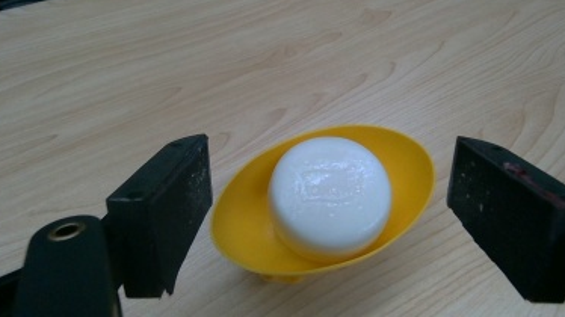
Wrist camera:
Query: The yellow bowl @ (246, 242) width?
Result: about 7.5 cm
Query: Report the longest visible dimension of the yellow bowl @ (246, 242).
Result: about 12.6 cm
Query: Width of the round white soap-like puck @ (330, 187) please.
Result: about 6.1 cm
